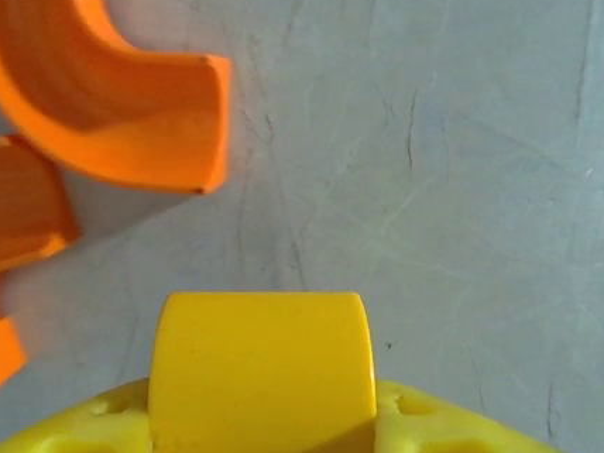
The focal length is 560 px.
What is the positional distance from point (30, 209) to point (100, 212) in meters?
0.018

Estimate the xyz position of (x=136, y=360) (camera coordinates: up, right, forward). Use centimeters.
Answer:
(-3.9, -4.8, 15.9)

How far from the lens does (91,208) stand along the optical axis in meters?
0.148

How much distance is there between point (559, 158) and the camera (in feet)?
0.444

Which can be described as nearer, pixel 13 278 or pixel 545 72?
pixel 545 72

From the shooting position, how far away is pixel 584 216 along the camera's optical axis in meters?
0.138

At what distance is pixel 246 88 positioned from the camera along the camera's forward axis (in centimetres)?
13.7

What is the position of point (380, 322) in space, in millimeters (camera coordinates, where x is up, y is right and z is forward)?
(-25, 20, 149)

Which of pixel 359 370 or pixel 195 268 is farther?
pixel 195 268

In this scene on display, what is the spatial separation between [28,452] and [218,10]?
0.106m

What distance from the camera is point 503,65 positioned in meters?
0.131

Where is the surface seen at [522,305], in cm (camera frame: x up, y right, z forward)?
(-2.0, 5.6, 14.5)

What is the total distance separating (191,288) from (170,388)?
0.267 feet

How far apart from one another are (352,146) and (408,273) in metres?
0.036

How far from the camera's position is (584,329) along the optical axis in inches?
5.71

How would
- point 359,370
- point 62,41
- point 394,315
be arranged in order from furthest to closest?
point 394,315
point 62,41
point 359,370

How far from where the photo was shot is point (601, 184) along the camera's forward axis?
13.6 cm

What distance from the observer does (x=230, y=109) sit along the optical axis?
139mm

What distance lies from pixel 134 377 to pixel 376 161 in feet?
0.303

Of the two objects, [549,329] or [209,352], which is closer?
[209,352]

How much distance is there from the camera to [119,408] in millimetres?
75

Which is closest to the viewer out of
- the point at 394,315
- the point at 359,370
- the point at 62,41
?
the point at 359,370

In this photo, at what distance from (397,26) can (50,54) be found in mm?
84
